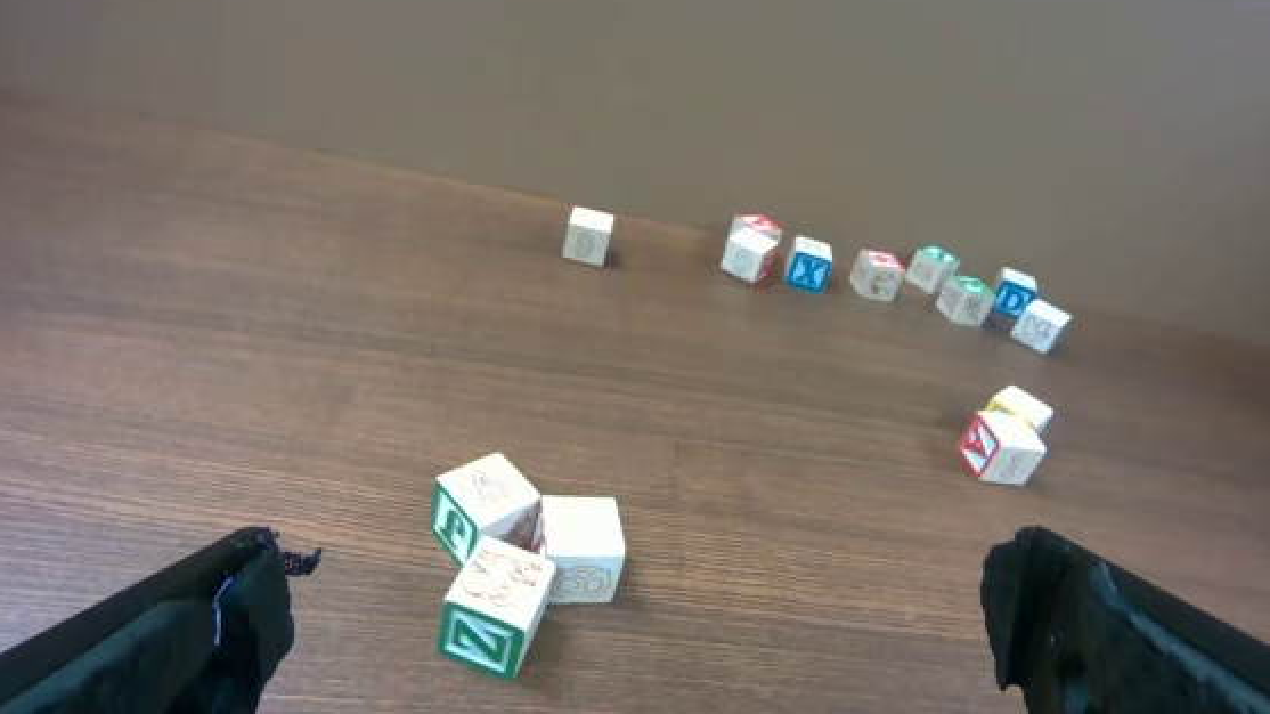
the depth move for the lettered cube at x=1002, y=450 to reach the green-and-white cube at x=935, y=265, relative to the camera, is farther
Centring the lettered cube at x=1002, y=450 horizontally in the photo means moving it to the left.
Moving the pale cube at x=591, y=224 over to the lettered cube at x=1002, y=450 requires a horizontal shift in the frame to the right.
The pale cube at x=591, y=224, compared to the green-and-white cube at x=935, y=265, appears on the left side in the image.
